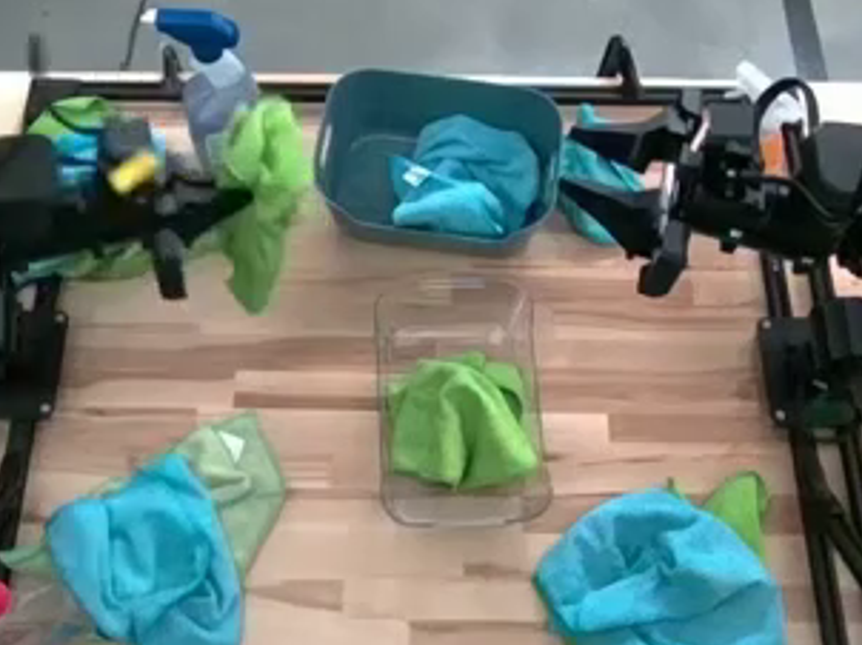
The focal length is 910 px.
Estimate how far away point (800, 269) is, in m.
0.72
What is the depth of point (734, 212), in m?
0.67
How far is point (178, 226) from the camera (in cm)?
76.0
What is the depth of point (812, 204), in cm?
63.2
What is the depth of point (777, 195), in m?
0.67
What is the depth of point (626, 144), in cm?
72.3
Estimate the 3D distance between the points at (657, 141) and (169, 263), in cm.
39.4
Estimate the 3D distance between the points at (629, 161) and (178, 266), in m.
0.37
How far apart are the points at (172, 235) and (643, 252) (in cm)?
36.5
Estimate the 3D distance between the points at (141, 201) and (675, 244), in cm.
42.2
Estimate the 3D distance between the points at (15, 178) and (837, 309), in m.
0.77
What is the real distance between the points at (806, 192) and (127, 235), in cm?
52.6
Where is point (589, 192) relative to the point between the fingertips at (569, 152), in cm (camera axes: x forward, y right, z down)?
-2.6, 1.0, 3.2
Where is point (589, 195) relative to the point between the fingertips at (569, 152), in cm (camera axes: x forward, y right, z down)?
-2.4, 1.0, 3.4
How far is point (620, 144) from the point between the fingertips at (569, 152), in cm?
4.8
